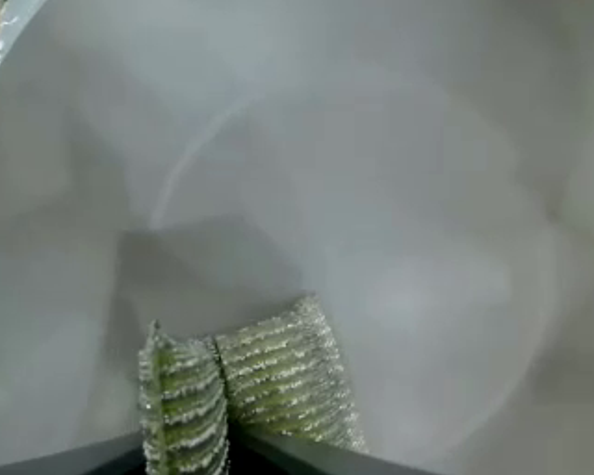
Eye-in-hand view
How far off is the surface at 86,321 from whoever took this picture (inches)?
3.4in
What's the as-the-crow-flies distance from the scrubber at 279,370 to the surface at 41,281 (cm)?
10.6cm
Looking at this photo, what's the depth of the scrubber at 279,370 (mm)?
101mm
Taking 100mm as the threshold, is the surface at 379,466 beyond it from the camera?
Nope
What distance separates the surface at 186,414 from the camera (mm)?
67mm
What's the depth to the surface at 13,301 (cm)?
7.6cm
